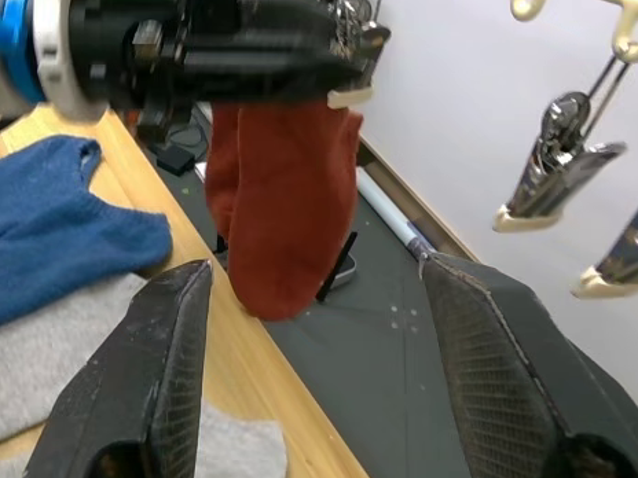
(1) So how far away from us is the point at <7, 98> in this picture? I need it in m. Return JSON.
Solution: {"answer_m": 0.207}
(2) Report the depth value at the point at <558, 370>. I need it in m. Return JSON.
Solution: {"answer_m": 0.068}
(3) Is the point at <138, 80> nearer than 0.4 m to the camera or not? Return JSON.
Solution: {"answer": true}
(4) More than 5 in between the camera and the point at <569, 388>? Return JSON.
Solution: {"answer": false}
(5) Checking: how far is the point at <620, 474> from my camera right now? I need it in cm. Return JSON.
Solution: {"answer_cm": 6.1}
